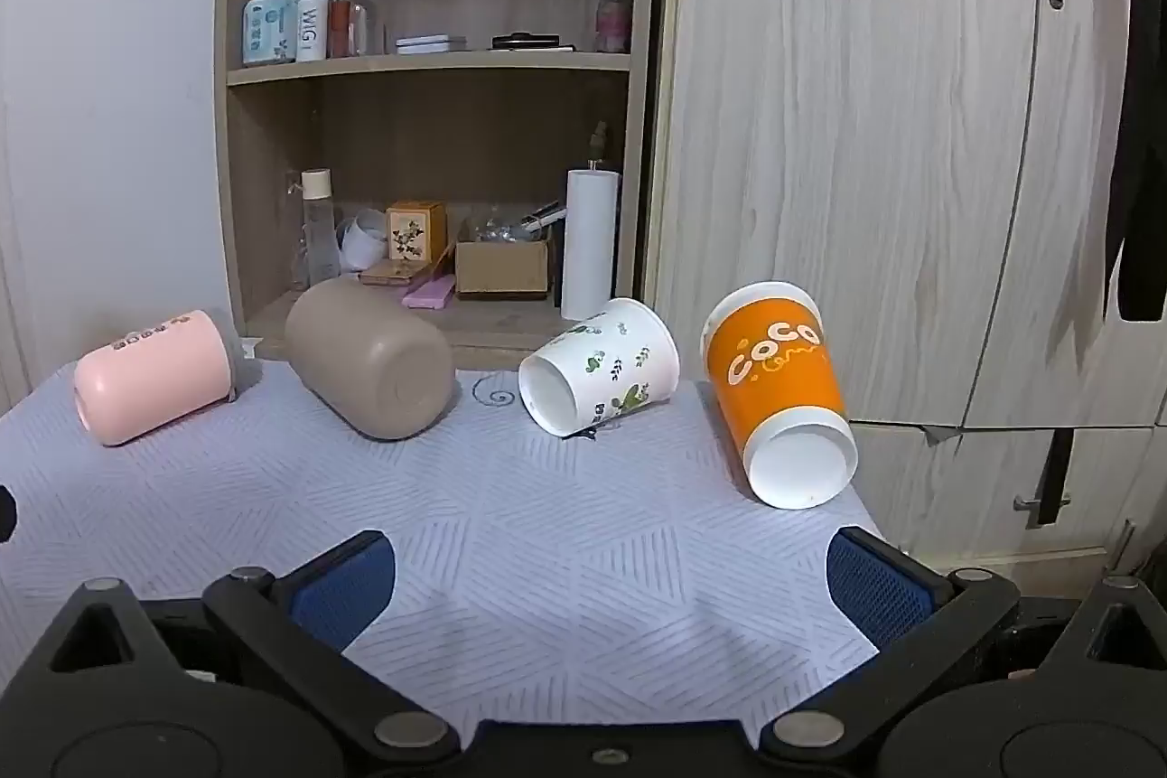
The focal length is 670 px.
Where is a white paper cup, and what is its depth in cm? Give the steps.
Position in the image: (618, 362)
Endpoints: (521, 393), (671, 337)
Size in the image = √((671 − 521)² + (393 − 337)²) = 160 px
Physical size ≈ 9.9 cm
Distance from the camera = focal length × physical size ÷ size in the image = 670 × 9.9 ÷ 160 = 41.5 cm
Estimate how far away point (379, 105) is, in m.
0.885
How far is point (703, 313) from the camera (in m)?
0.670
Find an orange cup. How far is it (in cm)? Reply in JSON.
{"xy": [763, 346], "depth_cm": 38.0}
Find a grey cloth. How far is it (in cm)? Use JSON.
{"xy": [613, 575], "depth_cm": 29.5}
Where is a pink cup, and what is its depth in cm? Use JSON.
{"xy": [146, 379], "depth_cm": 34.0}
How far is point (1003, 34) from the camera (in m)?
0.527
